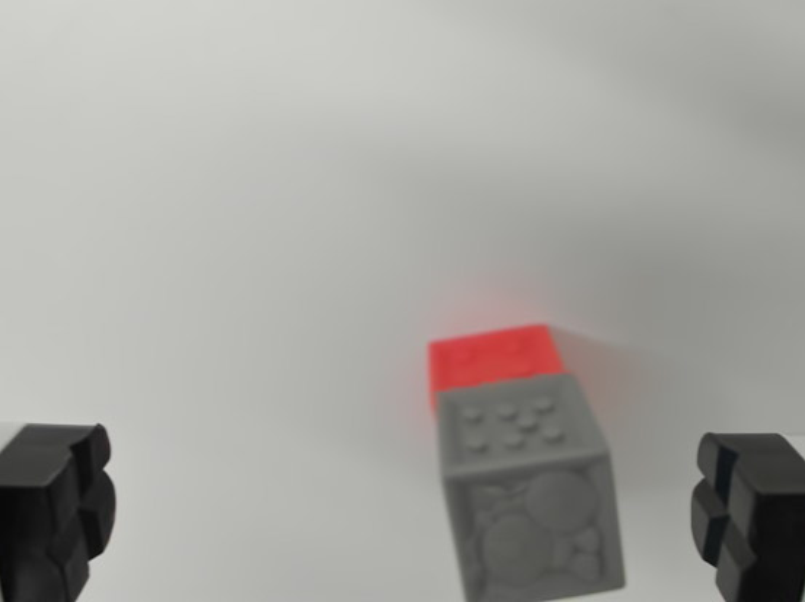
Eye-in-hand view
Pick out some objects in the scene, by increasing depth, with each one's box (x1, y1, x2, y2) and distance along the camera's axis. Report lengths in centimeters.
- gray block: [437, 374, 624, 602], 23.0 cm
- red block: [429, 326, 565, 404], 31.0 cm

